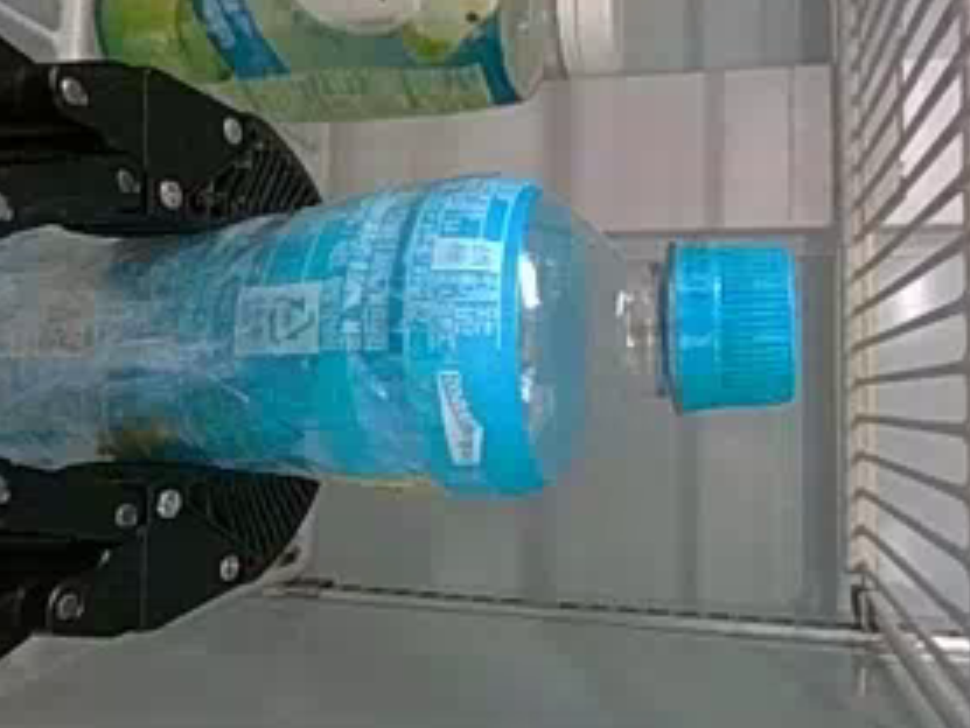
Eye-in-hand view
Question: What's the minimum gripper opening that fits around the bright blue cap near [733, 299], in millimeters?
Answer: 23 millimeters

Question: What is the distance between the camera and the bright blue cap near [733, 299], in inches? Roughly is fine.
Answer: 5 inches

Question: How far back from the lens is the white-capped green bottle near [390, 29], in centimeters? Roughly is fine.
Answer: 24 centimeters

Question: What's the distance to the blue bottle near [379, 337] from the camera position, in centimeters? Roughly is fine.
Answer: 13 centimeters

